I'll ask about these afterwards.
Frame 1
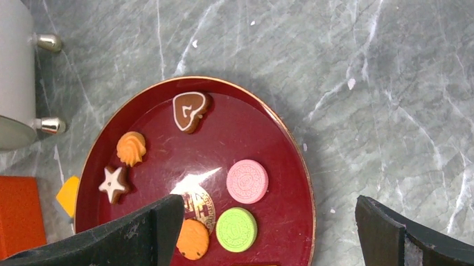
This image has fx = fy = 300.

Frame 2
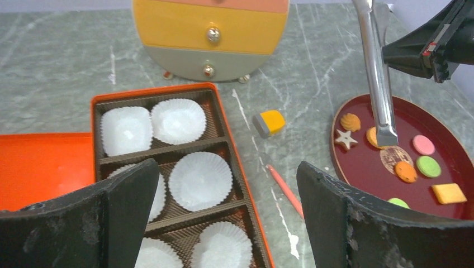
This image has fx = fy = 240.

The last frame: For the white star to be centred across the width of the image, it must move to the left.
